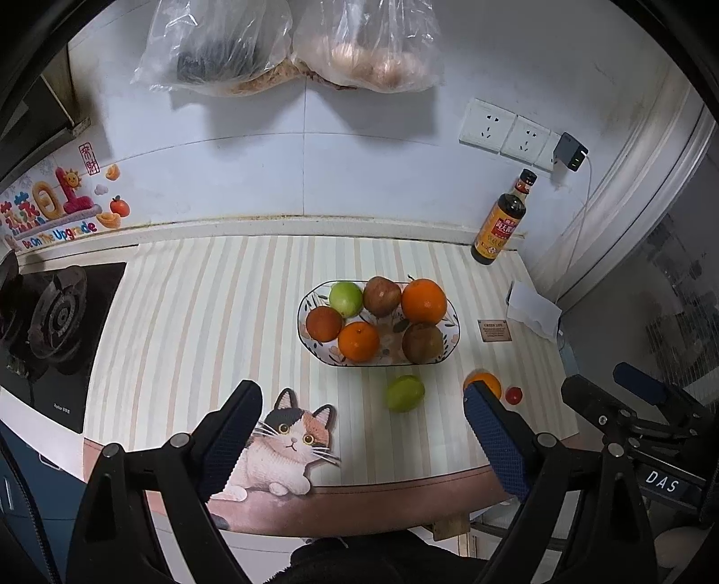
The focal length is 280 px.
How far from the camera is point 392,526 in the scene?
30.0 cm

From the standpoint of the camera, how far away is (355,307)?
43.0cm

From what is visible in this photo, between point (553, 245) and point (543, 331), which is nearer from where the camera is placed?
point (543, 331)

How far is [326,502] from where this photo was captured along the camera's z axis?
0.311 metres

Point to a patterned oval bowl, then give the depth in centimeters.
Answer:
(453, 342), 44.4 centimeters

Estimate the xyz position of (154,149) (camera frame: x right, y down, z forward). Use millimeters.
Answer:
(-370, -280, 327)

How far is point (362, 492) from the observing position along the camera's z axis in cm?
32.6

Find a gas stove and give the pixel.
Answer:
(54, 315)

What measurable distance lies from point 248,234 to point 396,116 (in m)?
0.373

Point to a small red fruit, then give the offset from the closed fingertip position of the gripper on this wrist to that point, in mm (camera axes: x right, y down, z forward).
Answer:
[513,394], offset (265, 120, 281)

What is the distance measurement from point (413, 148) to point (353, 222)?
0.638 feet

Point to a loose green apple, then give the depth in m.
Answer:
(406, 393), 0.368 m

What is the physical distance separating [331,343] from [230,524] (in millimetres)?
333

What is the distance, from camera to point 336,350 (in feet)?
1.407

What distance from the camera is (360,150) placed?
41.3 centimetres

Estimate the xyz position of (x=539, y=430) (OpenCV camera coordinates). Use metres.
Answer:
(0.329, 0.231, 0.396)

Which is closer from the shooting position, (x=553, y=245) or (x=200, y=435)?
(x=200, y=435)

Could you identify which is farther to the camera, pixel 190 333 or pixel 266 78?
pixel 190 333

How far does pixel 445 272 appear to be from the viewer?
1.823 feet

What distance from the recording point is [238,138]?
36.0 centimetres

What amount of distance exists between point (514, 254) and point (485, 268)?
0.443 feet

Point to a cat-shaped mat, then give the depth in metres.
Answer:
[283, 449], 0.344 metres
